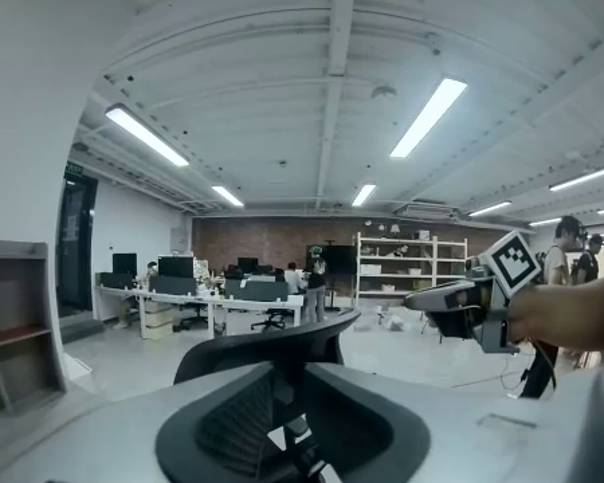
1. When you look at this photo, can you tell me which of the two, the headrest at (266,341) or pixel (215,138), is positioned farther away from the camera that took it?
pixel (215,138)
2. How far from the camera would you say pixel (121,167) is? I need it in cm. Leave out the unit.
293.3
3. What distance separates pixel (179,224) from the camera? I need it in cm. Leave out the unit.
523.7
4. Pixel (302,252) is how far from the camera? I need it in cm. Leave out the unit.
506.9
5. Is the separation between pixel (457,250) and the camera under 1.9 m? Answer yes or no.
No
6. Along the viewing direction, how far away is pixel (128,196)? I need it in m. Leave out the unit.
3.570
